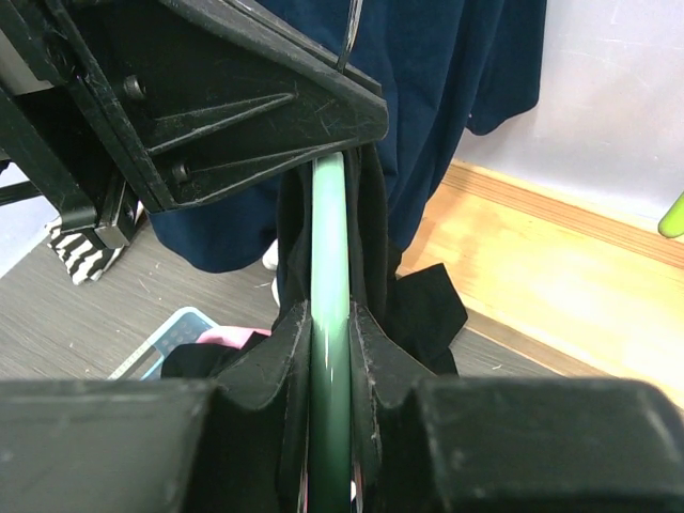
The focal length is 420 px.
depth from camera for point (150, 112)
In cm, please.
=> 12.1 cm
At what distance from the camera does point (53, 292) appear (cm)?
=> 66.7 cm
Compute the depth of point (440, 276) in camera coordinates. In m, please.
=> 0.535 m
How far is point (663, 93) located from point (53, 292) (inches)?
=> 35.6 in
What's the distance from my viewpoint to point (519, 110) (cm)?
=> 56.5 cm
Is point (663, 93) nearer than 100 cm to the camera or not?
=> Yes
